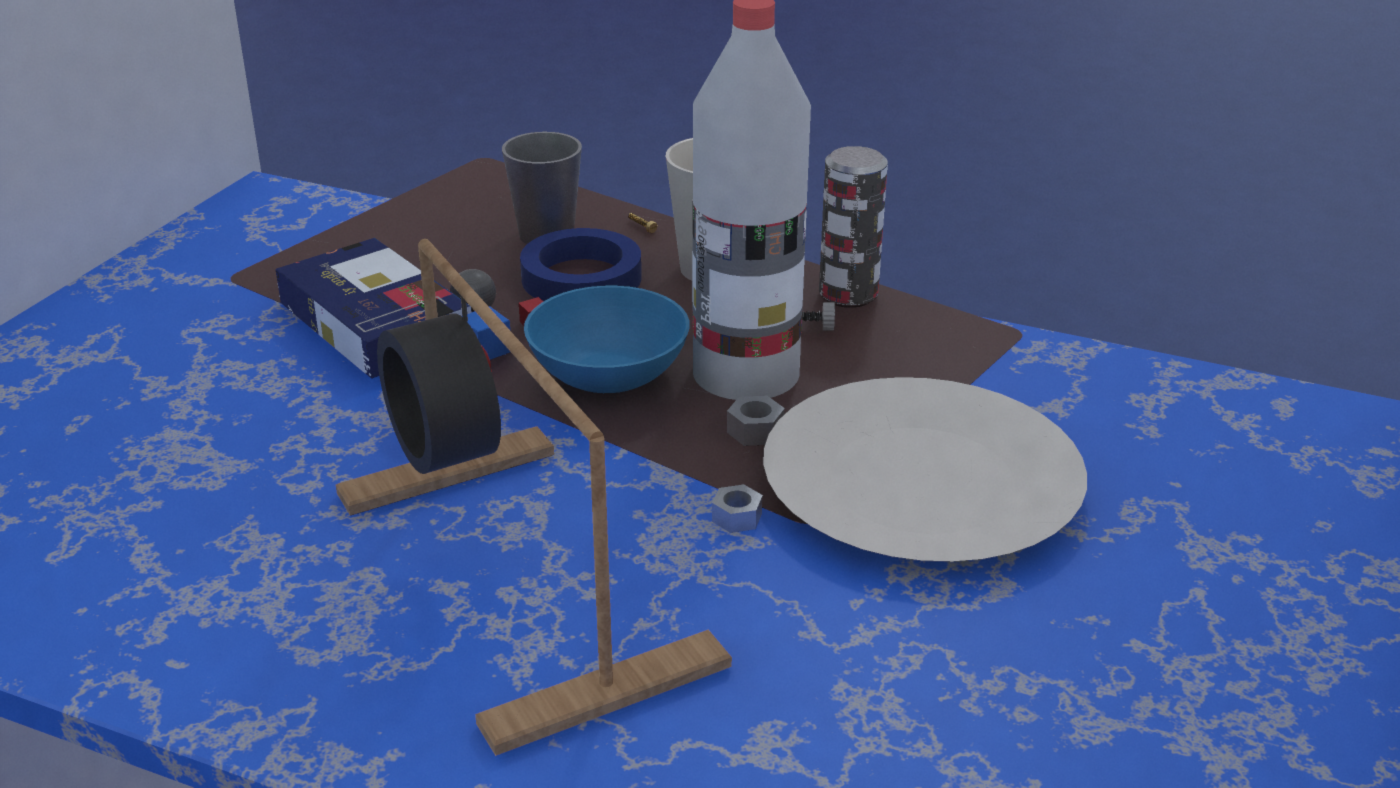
[request] In three-dimensional space, how far apart are the bowl at (607, 336) and the nut at (753, 419)?
A: 0.27 m
B: 0.19 m
C: 0.39 m
D: 0.13 m
[reply] B
[request] Where along the depth axis is the nut at (753, 419), counting from the camera?
A: 6.81 m
B: 2.13 m
C: 3.81 m
D: 1.19 m
[reply] D
[request] Need depth of pixel (661, 523) from the camera.
A: 1.11 m
B: 2.09 m
C: 0.59 m
[reply] A
[request] Can you measure the can at (852, 226) to pixel (178, 233)?
A: 0.35 m
B: 1.21 m
C: 0.65 m
[reply] C
[request] How far do you reckon pixel (611, 279) is from pixel (795, 742)?
A: 0.56 m
B: 0.36 m
[reply] A
[request] Please identify which of the can at (852, 226) and pixel (676, 102) is nearest the camera.
A: pixel (676, 102)
B: the can at (852, 226)
[reply] B
[request] What's the distance to the bowl at (607, 336) from the camera position?
A: 1.31 m
B: 2.02 m
[reply] A
[request] i need the depth for pixel (1328, 3)
A: 4.50 m
B: 2.14 m
[reply] A
